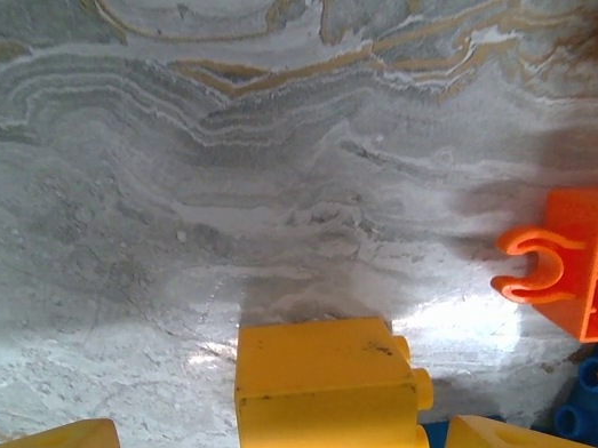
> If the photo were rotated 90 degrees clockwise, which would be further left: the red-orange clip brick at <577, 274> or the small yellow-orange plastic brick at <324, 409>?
the small yellow-orange plastic brick
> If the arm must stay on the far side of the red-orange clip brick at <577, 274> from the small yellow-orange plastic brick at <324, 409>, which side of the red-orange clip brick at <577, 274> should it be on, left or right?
right
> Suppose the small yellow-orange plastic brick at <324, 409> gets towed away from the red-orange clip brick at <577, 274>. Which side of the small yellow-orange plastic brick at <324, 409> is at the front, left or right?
left
